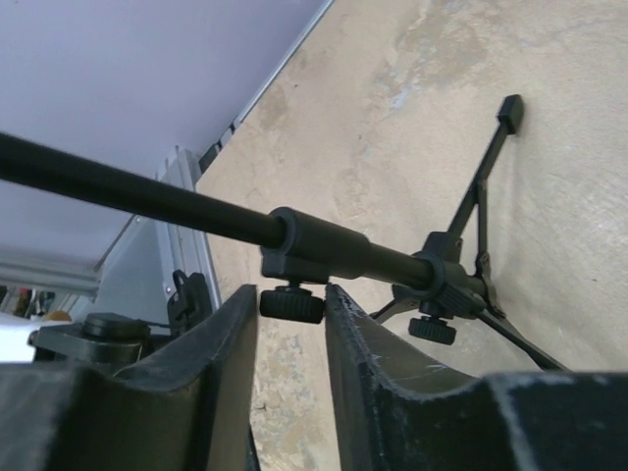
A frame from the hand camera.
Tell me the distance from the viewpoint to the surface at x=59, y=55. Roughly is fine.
42 centimetres, roughly.
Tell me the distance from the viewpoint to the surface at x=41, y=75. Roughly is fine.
43 centimetres, roughly.
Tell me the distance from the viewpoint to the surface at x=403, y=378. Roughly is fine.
7 centimetres, roughly.
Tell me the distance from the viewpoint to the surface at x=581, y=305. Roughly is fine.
21 centimetres, roughly.
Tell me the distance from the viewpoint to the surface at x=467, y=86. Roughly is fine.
28 centimetres, roughly.
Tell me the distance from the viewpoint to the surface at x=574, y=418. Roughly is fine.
3 centimetres, roughly.
